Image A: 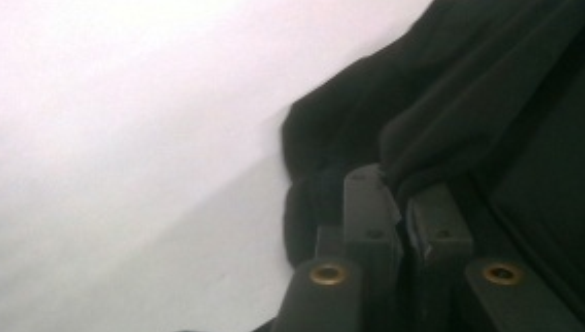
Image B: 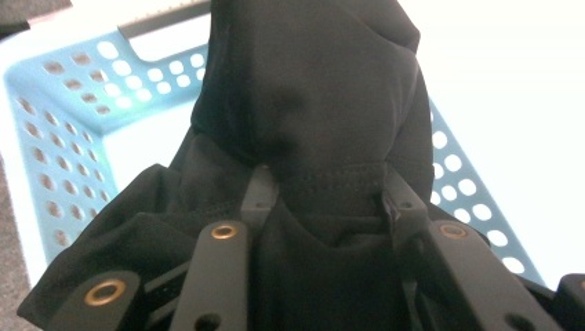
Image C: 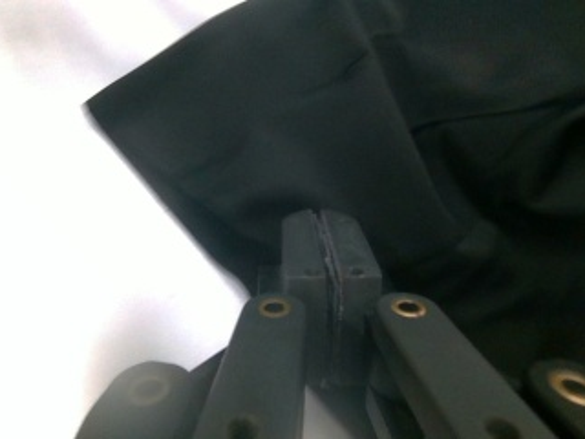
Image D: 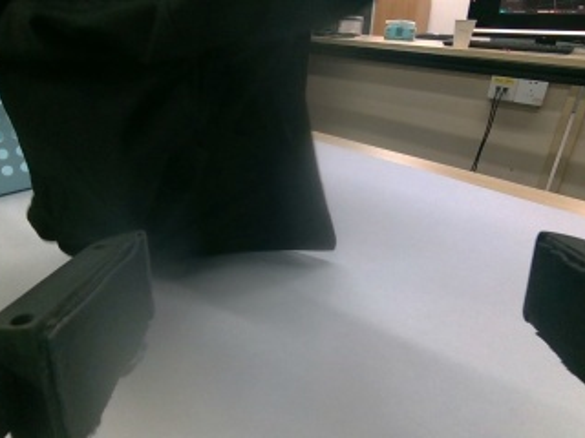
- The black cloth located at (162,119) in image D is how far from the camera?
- Close to 18.7 centimeters.
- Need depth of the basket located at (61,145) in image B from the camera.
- Roughly 18.2 centimeters from the viewpoint.
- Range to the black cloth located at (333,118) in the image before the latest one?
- Looks like 13.2 centimeters.
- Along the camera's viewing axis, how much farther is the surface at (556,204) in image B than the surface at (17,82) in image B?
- Estimated 7.7 centimeters.
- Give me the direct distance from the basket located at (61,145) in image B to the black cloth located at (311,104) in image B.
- About 17.4 centimeters apart.
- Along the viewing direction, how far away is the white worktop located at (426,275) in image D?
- About 27.5 centimeters.
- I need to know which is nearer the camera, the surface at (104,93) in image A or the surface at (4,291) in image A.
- That would be the surface at (4,291) in image A.
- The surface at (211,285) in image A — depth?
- 19.4 centimeters or so.
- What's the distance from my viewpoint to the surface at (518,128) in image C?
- It's about 13.1 centimeters away.
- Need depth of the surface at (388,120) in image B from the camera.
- 9.4 centimeters from the camera.
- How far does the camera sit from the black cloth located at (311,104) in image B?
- The black cloth located at (311,104) in image B sits about 9.0 centimeters away.
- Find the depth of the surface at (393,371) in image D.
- About 20.0 centimeters.
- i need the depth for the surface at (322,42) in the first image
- That's 28.4 centimeters.
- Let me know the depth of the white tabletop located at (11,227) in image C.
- About 12.7 centimeters from the camera.
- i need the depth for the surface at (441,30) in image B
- Close to 27.9 centimeters.
